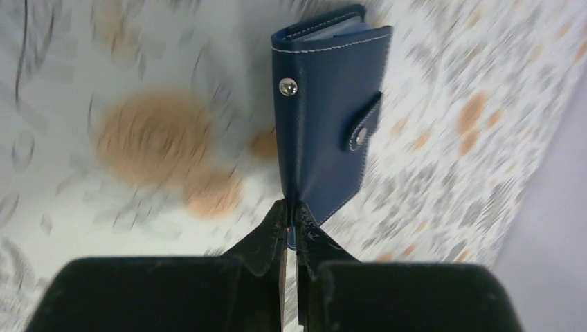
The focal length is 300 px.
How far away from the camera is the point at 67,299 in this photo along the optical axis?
0.03 m

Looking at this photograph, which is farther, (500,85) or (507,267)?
(507,267)

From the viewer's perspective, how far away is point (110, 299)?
31 mm

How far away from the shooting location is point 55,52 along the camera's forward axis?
92 millimetres

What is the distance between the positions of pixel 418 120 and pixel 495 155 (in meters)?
0.20

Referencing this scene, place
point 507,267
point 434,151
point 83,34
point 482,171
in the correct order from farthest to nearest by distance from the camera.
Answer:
point 507,267, point 482,171, point 434,151, point 83,34

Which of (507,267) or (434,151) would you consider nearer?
(434,151)

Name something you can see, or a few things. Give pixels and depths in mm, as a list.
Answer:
- metal stud (287, 86): 108 mm
- card holder (325, 117): 126 mm

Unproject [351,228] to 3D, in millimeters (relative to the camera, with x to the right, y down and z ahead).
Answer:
(48, 50, 250)

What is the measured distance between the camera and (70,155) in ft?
0.35

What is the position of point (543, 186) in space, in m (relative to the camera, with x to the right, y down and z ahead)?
(0.451, 0.031, 0.534)

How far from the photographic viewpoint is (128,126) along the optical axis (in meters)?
0.11

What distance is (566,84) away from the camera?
0.36 m

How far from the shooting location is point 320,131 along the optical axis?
12.8 centimetres

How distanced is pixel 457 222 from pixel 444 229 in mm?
34

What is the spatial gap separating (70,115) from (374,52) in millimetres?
122

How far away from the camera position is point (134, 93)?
110 millimetres

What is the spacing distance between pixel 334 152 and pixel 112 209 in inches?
4.05
